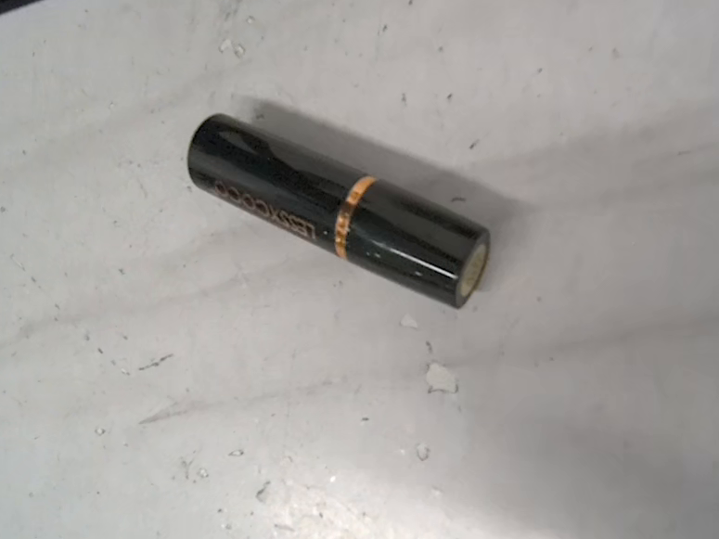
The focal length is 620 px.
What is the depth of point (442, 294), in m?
0.143
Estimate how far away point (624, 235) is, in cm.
14.2
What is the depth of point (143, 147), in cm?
18.8
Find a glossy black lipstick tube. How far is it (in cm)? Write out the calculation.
Pixel: (411, 240)
Edge pixels: (319, 246), (353, 169)
Span in pixels = √((353 - 319)² + (246 - 169)²) = 84 px
True span ≈ 1.9 cm
Distance = focal length × true span / span in pixels = 620 × 1.9 / 84 = 14.0 cm
